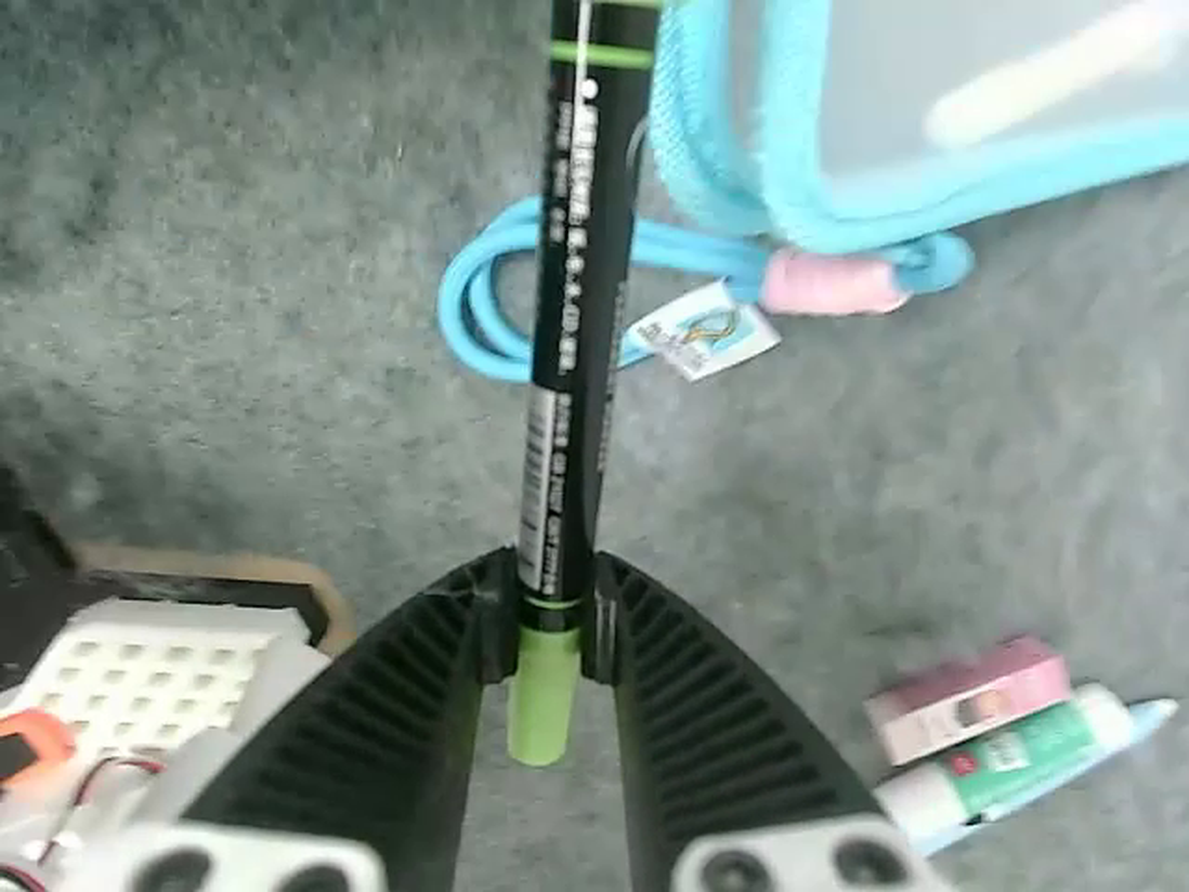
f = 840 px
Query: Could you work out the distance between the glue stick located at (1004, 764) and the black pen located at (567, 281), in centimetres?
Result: 24.3 centimetres
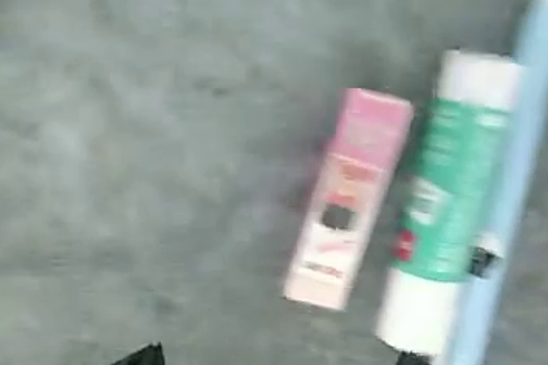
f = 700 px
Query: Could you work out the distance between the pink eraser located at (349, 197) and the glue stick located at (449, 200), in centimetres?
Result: 2.7 centimetres
